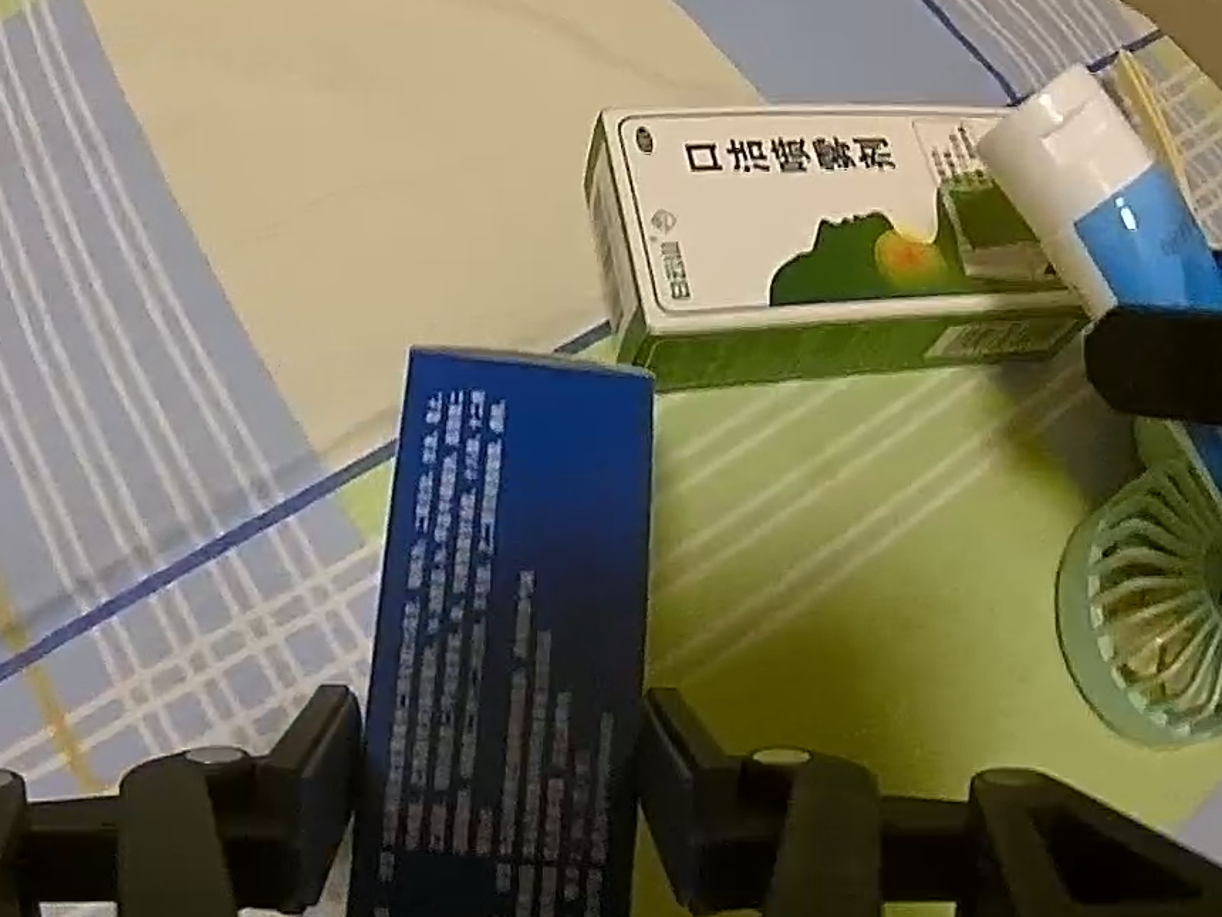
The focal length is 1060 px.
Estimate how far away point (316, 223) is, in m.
0.246
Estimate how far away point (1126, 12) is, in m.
0.298
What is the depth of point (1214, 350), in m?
0.137
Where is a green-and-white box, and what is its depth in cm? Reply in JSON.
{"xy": [769, 243], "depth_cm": 21.5}
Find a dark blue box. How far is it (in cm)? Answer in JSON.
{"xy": [493, 828], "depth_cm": 13.3}
